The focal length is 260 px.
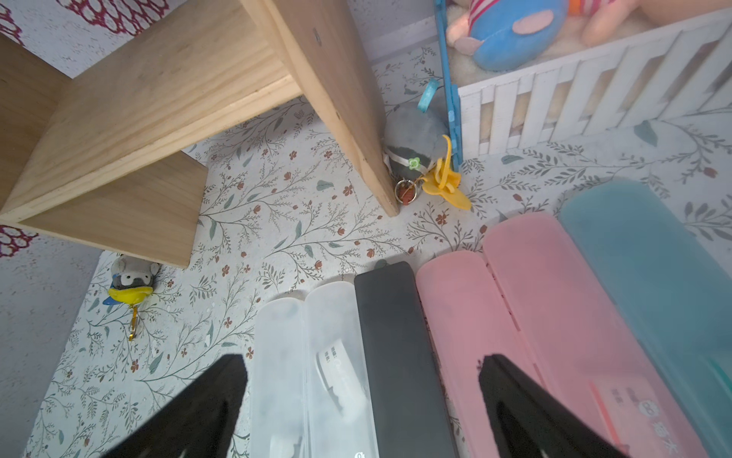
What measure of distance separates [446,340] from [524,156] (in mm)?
217

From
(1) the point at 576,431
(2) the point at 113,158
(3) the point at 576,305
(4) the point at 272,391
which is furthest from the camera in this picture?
(4) the point at 272,391

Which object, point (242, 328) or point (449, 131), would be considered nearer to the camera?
point (449, 131)

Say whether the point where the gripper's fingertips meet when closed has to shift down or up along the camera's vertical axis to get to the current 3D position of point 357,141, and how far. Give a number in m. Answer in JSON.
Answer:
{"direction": "up", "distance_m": 0.117}

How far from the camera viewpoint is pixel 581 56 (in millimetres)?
213

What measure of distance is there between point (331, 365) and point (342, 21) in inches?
13.54

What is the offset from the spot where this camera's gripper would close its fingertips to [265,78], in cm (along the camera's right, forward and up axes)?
(-6.3, 7.0, 13.8)

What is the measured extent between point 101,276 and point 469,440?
0.73m

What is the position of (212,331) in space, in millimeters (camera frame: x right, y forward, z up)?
(-226, 384, -150)

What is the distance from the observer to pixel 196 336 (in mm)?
392

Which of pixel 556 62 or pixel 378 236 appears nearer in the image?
pixel 556 62

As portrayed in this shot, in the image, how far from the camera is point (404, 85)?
414mm

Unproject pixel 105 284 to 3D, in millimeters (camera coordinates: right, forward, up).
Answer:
(-534, 530, -116)

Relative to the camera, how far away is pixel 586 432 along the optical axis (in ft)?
0.20

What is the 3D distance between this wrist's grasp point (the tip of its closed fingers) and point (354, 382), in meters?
0.22

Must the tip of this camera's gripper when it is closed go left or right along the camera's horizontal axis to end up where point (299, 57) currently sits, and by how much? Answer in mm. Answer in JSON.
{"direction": "left", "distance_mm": 37}

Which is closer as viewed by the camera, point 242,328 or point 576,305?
point 576,305

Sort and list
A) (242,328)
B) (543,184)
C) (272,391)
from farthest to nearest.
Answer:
(242,328) → (272,391) → (543,184)

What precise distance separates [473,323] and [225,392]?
23.2cm

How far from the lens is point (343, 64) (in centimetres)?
22.4

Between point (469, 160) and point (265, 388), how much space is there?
372mm

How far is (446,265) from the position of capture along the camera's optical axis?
28.2 cm

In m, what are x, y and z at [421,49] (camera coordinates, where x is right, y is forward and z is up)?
(0.098, 0.432, 0.276)

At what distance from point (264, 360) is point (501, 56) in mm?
428

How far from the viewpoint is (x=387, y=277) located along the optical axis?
0.29 metres

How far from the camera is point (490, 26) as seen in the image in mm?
251

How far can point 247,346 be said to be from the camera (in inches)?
13.87
